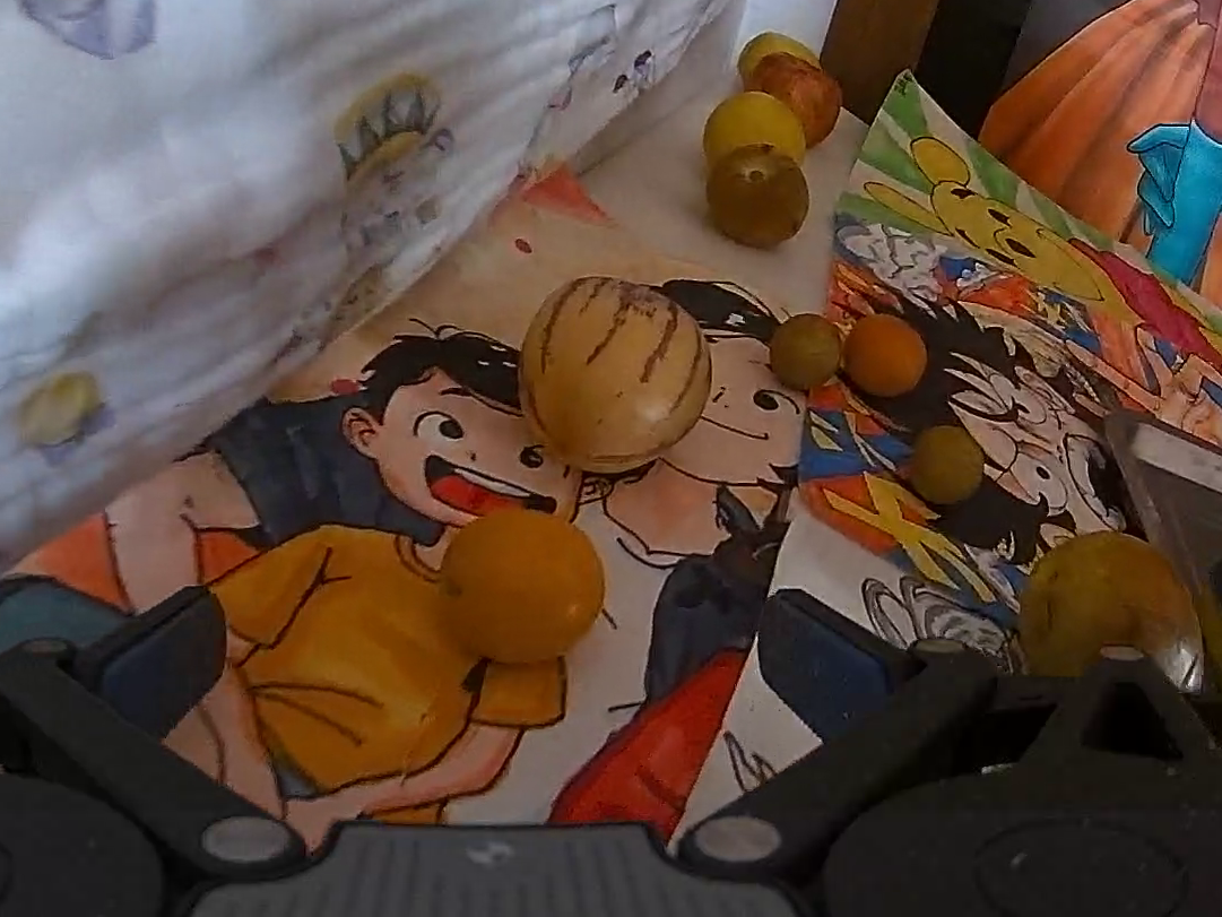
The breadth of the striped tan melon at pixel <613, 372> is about 5.1 centimetres.
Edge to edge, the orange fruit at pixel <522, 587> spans 3.3 centimetres.
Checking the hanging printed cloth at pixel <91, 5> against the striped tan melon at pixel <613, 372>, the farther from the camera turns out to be the striped tan melon.
